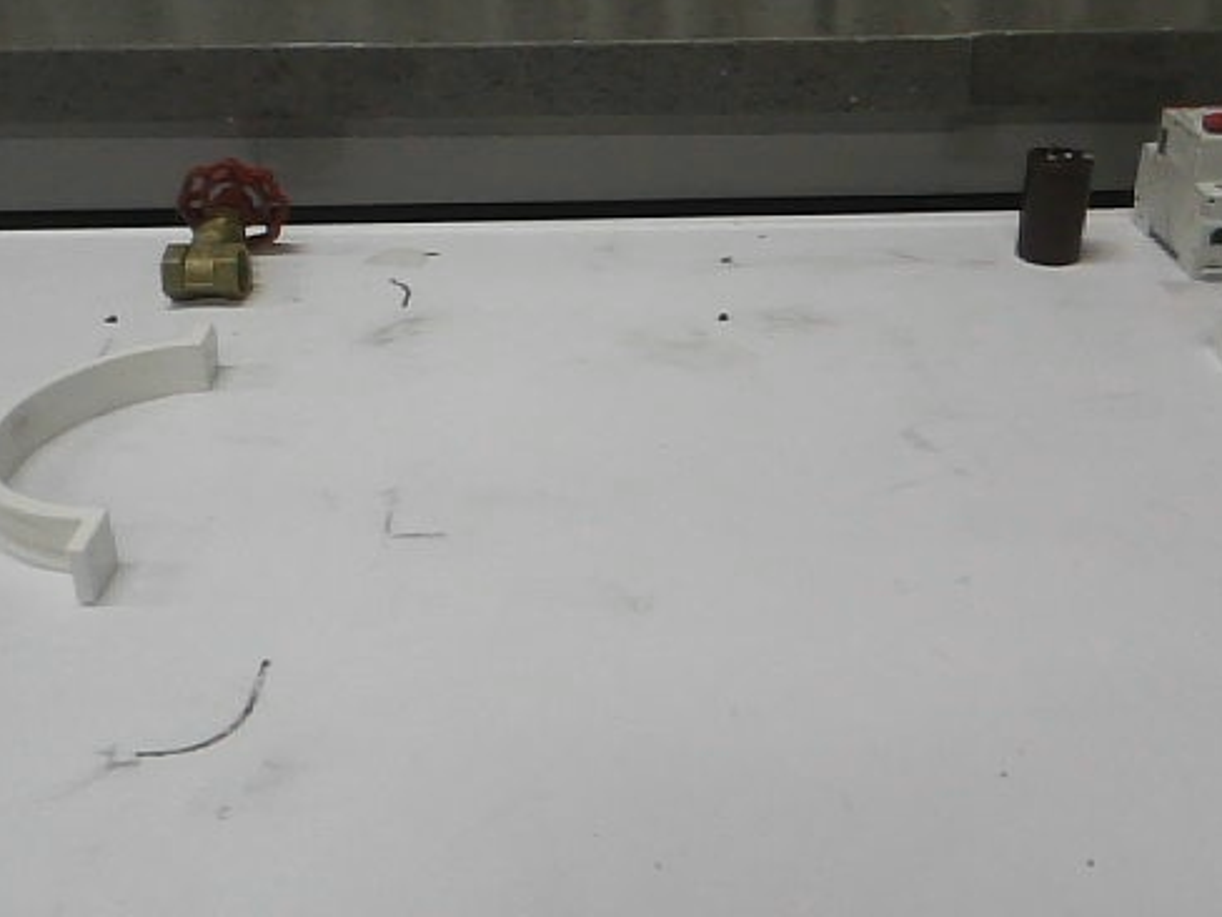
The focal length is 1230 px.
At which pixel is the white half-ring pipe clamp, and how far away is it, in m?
(28, 522), 0.387 m
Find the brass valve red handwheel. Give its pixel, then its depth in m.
(231, 204), 0.600 m
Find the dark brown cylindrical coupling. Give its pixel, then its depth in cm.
(1052, 181), 57.6 cm
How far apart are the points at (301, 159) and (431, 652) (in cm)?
37.0
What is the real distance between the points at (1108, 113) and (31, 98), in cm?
55.1
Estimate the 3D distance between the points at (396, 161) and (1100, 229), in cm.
37.0
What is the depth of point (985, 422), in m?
0.464
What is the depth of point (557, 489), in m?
0.427
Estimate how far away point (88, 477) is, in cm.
43.8
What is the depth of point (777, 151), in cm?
65.7
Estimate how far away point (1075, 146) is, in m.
0.659
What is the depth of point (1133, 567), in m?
0.384
